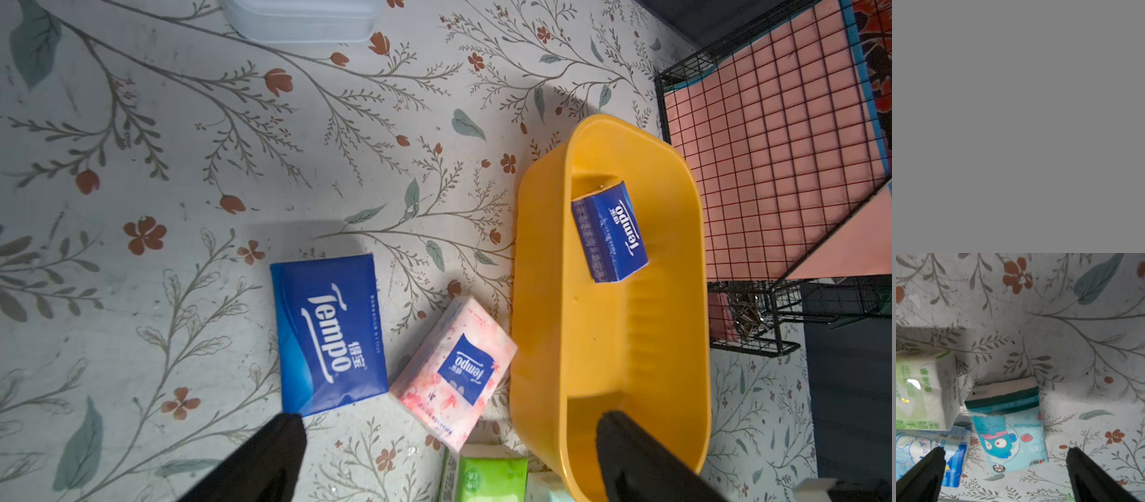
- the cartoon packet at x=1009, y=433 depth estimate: 11 centimetres
